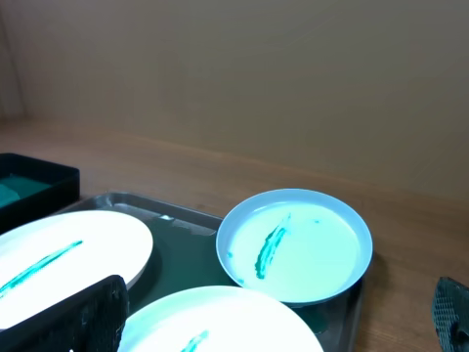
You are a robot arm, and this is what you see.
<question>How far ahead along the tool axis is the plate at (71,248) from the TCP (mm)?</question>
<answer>approx. 233 millimeters</answer>
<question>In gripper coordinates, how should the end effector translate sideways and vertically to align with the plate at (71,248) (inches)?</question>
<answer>left by 9.9 inches / down by 6.6 inches</answer>
